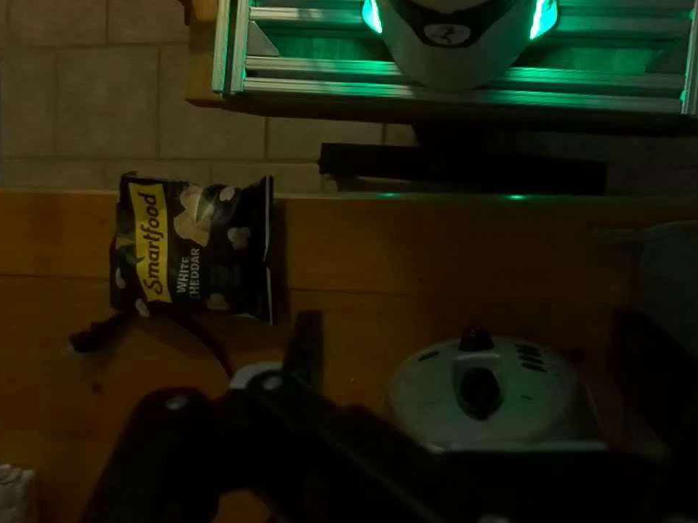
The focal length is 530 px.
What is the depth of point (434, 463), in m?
0.085
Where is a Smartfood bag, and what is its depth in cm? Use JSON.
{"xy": [193, 251], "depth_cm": 43.5}
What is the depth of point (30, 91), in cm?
145.7
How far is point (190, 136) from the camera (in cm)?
138.0
